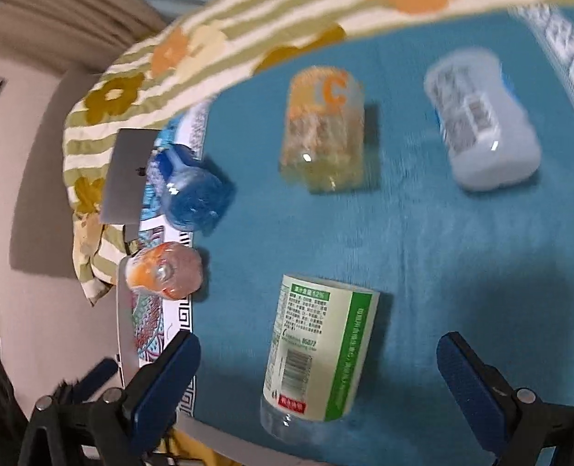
> From the camera's point of view, is the point at <205, 420> or the point at <344, 126> farther away? Return JSON.
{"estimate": "point at <205, 420>"}
> Report the point-to-point distance between the flowered bedspread seen at <205, 46> and the green-labelled cup seen at <320, 358>. Answer in centimetres. Return JSON.
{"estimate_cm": 97}
> How far apart, point to point, are the point at <201, 110> and the point at <353, 145> in centimetres? Return JSON.
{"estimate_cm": 27}
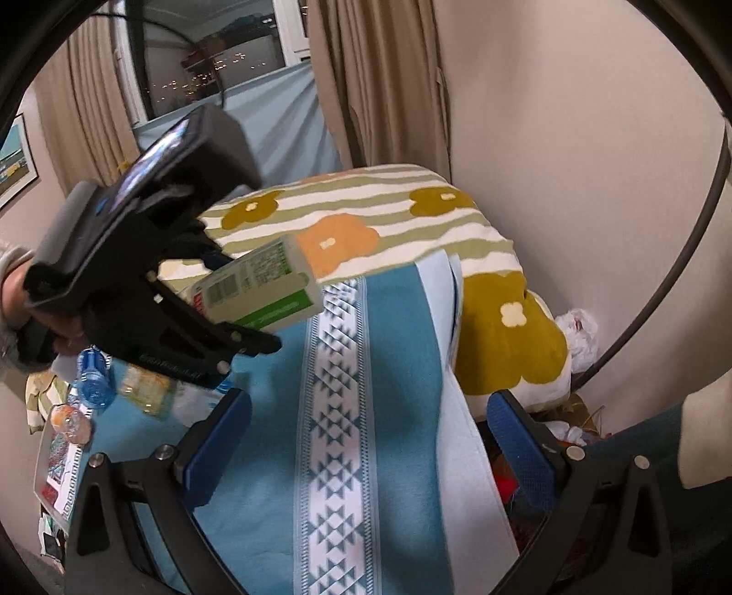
> From the camera's point of view, is the cup seen at <261, 285> or the white plastic bag seen at <576, 330> farther away? Return JSON.
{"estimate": "white plastic bag"}
> Report the point-to-point distance between the white plastic bag seen at <576, 330> and the cup seen at <261, 285>. Answer in centimetres. Return JSON.
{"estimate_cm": 68}
> How far apart, point to point, are the teal cloth seen at <393, 412> and the point at <429, 445> in centimetres? Return JSON.
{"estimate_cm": 5}
